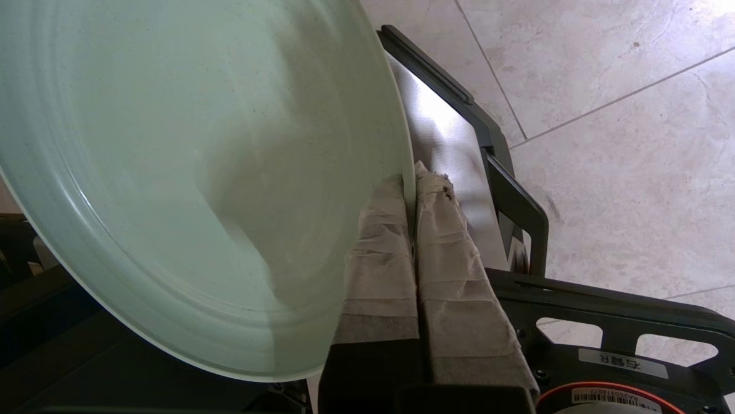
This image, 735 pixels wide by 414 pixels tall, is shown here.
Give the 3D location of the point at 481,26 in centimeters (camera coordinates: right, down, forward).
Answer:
(16.7, -26.3, 57.3)

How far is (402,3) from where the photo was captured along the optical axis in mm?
605

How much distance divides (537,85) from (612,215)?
0.234 metres

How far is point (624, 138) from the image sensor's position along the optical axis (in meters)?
0.555

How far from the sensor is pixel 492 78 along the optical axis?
0.597 meters

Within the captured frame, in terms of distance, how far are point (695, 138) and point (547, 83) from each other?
20.8cm

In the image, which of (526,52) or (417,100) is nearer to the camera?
(417,100)

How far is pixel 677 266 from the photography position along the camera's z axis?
1.958 feet

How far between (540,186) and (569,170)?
0.166 feet

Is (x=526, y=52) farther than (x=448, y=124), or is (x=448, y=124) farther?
(x=526, y=52)

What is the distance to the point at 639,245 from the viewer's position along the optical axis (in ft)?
1.991

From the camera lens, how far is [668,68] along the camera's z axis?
50.2 centimetres

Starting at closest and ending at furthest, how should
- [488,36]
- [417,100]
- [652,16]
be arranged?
[417,100], [652,16], [488,36]

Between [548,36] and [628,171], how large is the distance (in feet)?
0.752

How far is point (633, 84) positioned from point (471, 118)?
29.1cm

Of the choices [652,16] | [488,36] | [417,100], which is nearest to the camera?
[417,100]

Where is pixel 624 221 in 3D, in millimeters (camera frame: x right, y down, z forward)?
(398, 22, 603)

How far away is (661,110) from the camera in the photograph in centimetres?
52.4

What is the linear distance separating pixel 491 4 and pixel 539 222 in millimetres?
327

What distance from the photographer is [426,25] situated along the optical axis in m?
0.605

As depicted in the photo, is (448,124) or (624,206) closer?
(448,124)

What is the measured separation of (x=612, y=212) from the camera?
60.5 cm

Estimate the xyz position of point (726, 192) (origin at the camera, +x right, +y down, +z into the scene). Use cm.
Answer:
(49.5, -2.0, 53.1)
